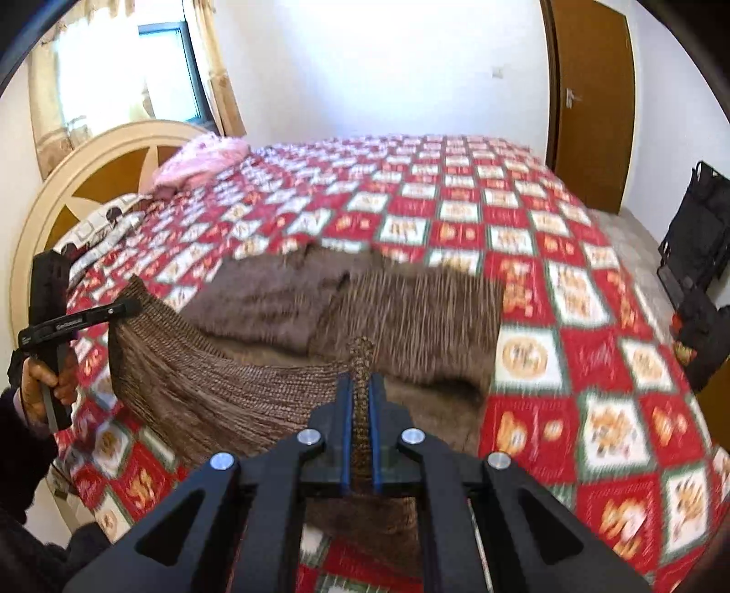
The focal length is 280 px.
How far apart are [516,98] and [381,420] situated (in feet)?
7.25

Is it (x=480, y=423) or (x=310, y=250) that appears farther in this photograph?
(x=310, y=250)

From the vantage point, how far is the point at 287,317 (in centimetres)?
33.6

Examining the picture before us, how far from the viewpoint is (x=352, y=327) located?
0.31m

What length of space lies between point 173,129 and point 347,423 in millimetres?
1688

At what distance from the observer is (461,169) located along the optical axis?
0.69 meters

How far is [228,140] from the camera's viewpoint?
3.666ft

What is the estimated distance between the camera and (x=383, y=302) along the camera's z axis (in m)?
0.33

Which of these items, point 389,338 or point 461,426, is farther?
point 389,338

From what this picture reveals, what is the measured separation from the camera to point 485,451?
0.20m

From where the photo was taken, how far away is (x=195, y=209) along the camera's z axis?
2.576 ft

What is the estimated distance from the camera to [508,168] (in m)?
0.69

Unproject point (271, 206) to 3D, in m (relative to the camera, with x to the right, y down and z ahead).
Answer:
(-0.219, -0.265, 0.648)

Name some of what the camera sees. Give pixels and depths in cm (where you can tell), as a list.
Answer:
- pink pillow (201,160): 102.9 cm
- brown door (589,101)
- black bag (698,219)
- cream headboard (55,201)
- garment (411,315): 31.0 cm

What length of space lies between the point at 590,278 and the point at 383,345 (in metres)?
0.34

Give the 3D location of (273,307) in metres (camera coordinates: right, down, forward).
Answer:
(-0.111, -0.005, 0.352)

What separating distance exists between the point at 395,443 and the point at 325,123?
7.603ft

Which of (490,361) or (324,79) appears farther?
(324,79)
